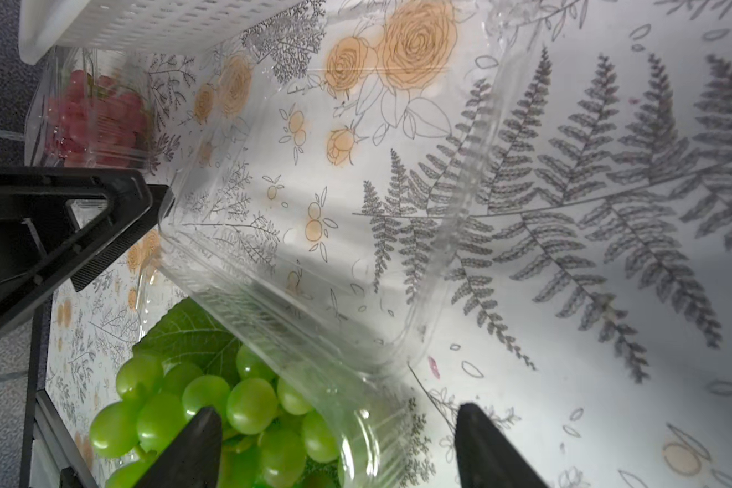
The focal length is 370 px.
In this image, the container located at <267, 253> sits on the gripper's left.
